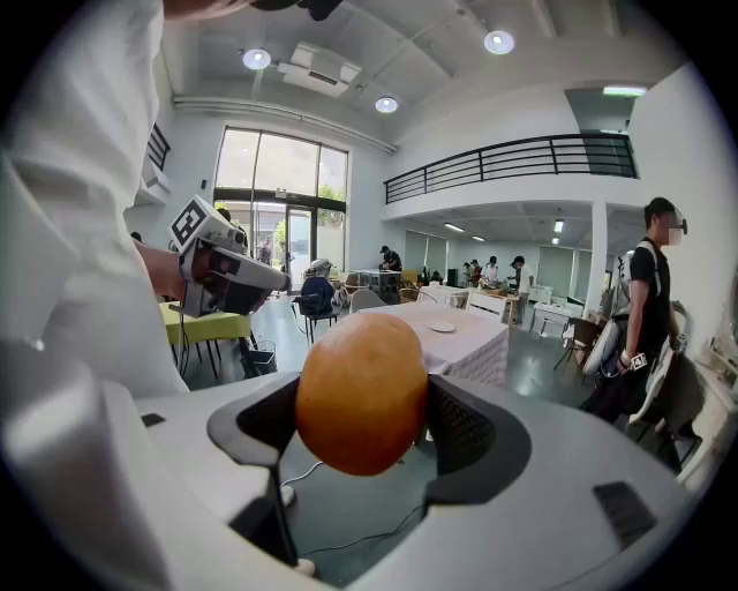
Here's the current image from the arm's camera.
[request] Given pixel (x=361, y=201) and pixel (x=227, y=203), return the one farther from the camera.
[reply] Pixel (x=361, y=201)
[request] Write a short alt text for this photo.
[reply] A gripper holds a round orange item in a bright, high-ceilinged room with people in the background.
[request] Compute the norm of the vector from the food at pixel (x=361, y=393) to pixel (x=242, y=345). Report lengths in centimetres. Roughly is fine. Say it as you would aloud.
[reply] One hundred thirty-three centimetres
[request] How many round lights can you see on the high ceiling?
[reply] Three round lights
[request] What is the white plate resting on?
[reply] The white plate is on a table covered with a pale cloth.
[request] For pixel (x=213, y=350) and pixel (x=242, y=345), whose distance to the camera is larger?
[reply] Pixel (x=213, y=350)
[request] Could you estimate how far the food at pixel (x=361, y=393) is from the camera in centimetres? Roughly is fine. Say it as you would aloud.
[reply] Eight centimetres
